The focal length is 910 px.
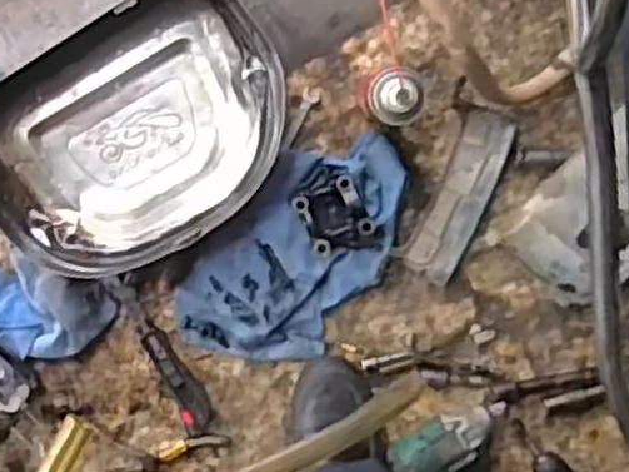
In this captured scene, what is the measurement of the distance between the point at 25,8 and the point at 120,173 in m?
0.23

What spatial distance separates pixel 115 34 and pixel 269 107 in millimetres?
208

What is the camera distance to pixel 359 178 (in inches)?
43.17

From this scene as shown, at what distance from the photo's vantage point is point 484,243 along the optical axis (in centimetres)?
113.5

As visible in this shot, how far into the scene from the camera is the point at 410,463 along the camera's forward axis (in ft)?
3.67

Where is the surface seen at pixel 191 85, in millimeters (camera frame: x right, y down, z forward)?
(-146, -179, 1069)

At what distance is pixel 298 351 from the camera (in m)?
1.14

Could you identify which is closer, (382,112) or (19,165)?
(382,112)

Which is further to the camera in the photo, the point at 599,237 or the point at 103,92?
the point at 103,92

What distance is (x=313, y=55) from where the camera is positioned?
108.6 centimetres

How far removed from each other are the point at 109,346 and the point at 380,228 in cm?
35.9

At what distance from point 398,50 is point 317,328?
345 millimetres

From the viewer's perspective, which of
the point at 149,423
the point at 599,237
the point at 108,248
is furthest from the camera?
the point at 149,423

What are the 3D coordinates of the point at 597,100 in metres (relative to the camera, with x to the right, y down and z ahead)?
(0.178, -0.088, 0.626)

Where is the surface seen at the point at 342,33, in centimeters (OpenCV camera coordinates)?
(3.0, -23.9, 108.5)

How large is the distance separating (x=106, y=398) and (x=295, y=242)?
311 millimetres

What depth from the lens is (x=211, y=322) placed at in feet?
3.67

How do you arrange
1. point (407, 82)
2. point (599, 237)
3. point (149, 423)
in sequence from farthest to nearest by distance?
point (149, 423)
point (407, 82)
point (599, 237)

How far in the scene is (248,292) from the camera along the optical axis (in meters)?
1.11

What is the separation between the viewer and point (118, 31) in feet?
3.47

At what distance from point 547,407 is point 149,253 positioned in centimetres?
51.8

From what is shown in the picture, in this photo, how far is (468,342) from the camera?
1.15 m

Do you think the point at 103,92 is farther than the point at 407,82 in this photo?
Yes
